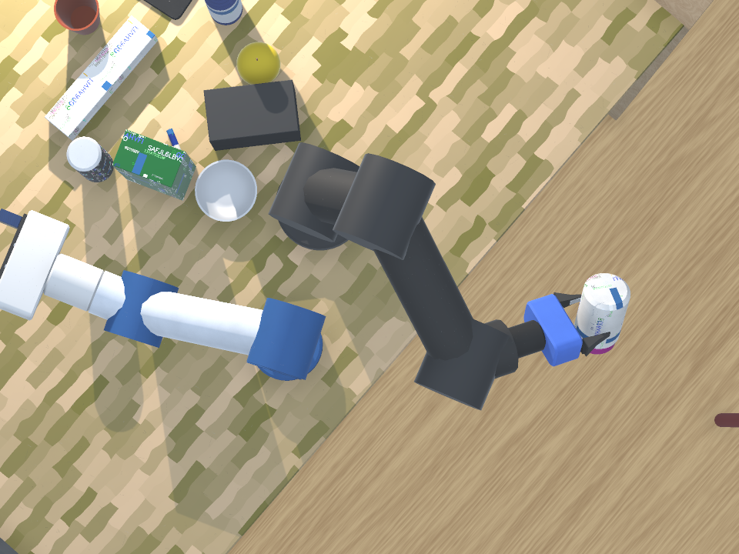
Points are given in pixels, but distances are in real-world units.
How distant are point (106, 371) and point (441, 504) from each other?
106.1cm

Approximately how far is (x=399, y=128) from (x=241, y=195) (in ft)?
0.893

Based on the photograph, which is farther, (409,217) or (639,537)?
(639,537)

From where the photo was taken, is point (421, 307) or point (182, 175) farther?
point (182, 175)

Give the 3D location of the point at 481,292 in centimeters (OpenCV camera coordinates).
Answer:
(23.1, 3.3, 367.3)

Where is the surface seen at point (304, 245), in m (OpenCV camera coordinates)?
(-0.101, -0.050, 2.777)

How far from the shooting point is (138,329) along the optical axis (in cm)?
258.4

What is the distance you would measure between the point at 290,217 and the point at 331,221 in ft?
0.227

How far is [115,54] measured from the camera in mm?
2794

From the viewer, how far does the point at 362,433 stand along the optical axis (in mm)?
3651

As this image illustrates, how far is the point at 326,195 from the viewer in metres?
2.524

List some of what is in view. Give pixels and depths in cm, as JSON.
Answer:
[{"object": "box", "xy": [252, 115], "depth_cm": 272.7}, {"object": "bowl", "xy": [225, 190], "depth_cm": 281.3}]

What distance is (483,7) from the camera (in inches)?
111.77

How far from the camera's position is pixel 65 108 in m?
2.788

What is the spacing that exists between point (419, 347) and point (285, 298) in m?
0.900

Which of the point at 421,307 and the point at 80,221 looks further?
the point at 80,221

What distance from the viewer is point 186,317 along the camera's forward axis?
8.327 feet

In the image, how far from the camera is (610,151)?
369.6 cm
